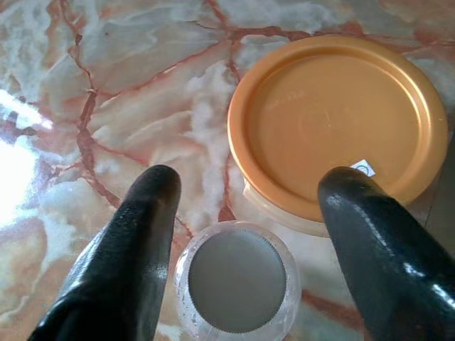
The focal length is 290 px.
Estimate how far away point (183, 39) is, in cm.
29.3
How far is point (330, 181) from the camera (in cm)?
9.8
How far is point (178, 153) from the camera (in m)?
0.247
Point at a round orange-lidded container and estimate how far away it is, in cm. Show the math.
Position in the image: (342, 121)
Edges: (237, 165), (436, 90)
Apparent size = sqrt((436 - 237)**2 + (165 - 90)**2) = 213 px
Actual size ~ 12.5 cm
Depth = focal length * actual size / apparent size = 290 * 12.5 / 213 = 17.0 cm
